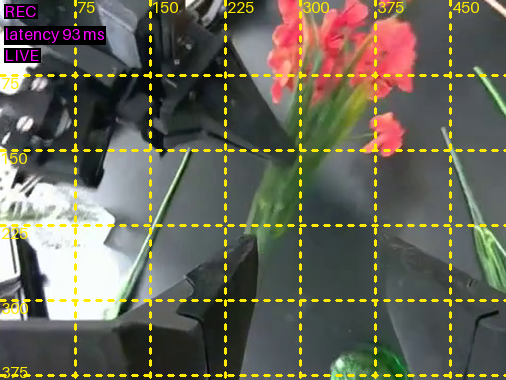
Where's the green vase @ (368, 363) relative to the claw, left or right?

Right.

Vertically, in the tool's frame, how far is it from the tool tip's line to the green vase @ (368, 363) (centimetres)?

Down 16.6 cm.

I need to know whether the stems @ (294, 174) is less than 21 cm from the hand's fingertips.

Yes.

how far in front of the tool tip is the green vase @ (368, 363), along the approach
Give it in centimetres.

11.3 cm.

